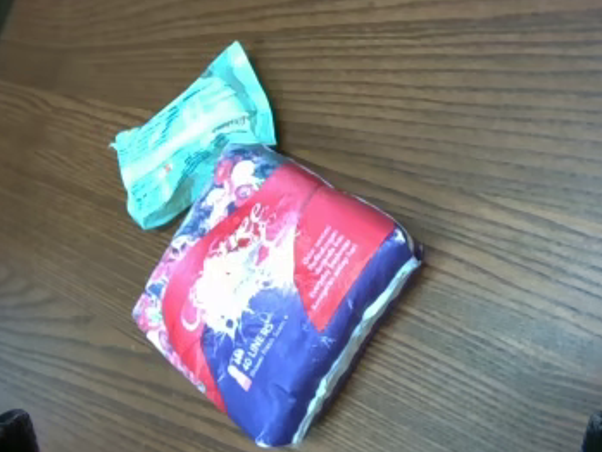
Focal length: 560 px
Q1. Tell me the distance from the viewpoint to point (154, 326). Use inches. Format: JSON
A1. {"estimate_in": 12.9}

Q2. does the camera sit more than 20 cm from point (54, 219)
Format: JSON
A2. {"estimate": true}

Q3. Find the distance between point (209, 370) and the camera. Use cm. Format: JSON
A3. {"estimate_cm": 30.0}

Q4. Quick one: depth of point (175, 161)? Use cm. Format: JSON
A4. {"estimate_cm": 37.6}

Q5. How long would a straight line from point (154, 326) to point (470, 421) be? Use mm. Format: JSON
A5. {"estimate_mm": 182}

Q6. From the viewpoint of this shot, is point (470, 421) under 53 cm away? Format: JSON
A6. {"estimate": true}

